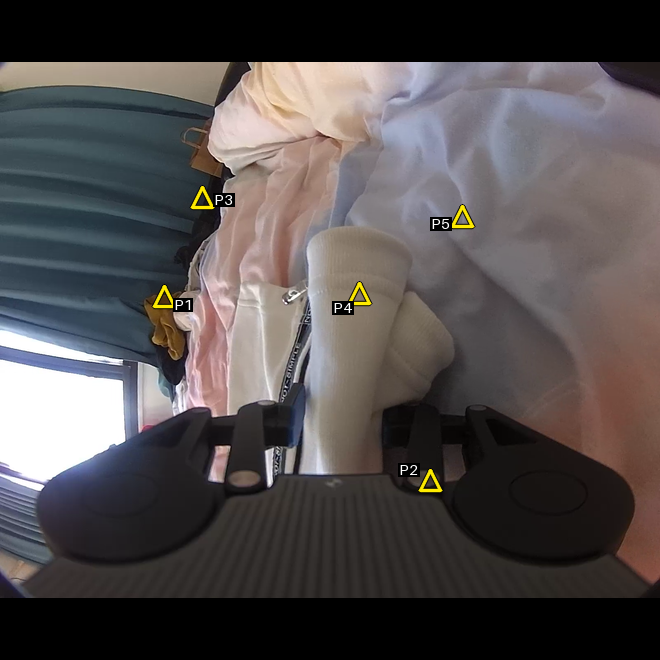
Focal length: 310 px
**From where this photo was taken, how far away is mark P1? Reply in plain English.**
About 115.9 cm.

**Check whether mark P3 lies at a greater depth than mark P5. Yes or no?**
Yes

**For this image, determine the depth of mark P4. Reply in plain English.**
Somewhere near 10.8 cm.

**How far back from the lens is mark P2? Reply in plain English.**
Close to 5.6 cm.

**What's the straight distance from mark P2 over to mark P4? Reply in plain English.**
That's roughly 6.8 cm.

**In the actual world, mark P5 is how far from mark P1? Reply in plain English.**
About 129.4 cm.

